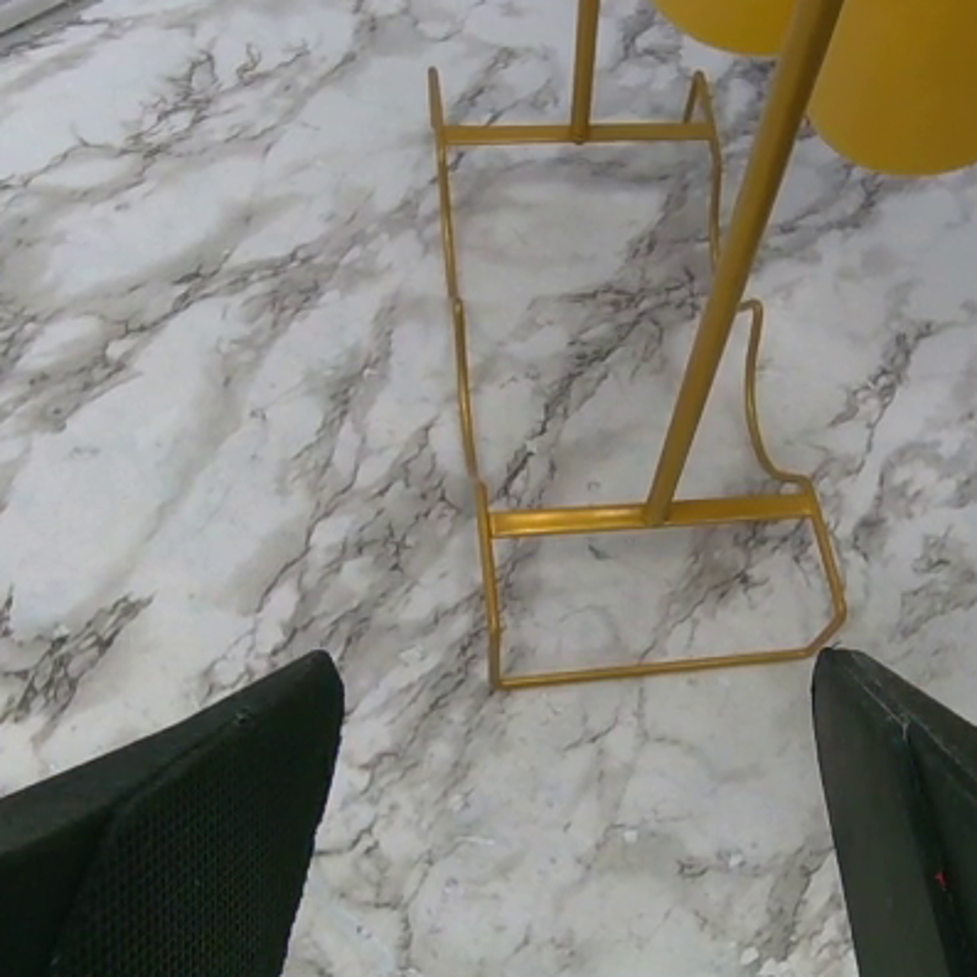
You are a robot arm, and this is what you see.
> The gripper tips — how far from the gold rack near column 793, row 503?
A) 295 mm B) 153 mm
A)
